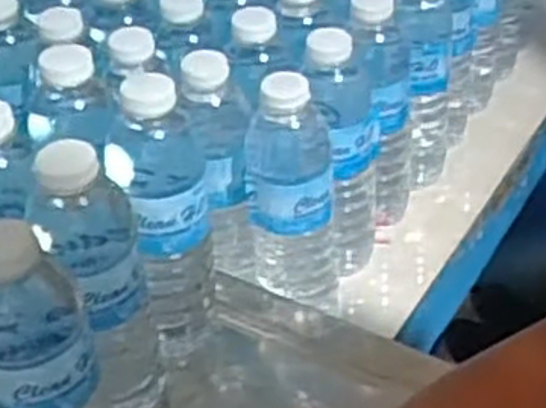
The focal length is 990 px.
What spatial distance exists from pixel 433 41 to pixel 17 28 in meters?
0.33

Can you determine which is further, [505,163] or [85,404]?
[505,163]

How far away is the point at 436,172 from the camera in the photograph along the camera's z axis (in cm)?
86.8

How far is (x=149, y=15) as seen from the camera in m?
0.79

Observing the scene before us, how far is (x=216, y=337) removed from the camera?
0.70 m

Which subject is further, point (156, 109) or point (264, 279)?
point (264, 279)

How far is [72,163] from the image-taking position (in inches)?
20.49

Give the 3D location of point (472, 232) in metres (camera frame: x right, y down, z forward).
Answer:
(0.169, 0.025, 0.829)

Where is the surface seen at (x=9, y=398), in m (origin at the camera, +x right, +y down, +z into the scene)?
(-0.132, 0.098, 0.518)

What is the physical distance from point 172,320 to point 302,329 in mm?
96

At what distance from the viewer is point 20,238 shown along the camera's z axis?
1.614ft

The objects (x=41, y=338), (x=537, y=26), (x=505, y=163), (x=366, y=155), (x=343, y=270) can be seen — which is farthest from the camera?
(x=537, y=26)

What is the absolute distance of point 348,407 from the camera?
645 millimetres

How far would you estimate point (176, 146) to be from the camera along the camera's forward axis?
0.66 meters

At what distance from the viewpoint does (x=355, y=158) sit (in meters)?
0.71

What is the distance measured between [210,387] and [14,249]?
0.23 metres

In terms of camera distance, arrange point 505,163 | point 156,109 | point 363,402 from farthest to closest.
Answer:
point 505,163, point 363,402, point 156,109

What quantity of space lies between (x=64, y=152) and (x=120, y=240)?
65 mm

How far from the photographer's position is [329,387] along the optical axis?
0.66 meters

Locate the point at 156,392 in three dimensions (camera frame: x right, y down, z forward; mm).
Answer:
(-75, 123, 662)

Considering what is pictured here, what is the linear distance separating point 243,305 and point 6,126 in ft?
0.77

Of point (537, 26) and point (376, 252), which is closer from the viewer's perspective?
point (376, 252)

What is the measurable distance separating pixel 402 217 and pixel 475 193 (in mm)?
72
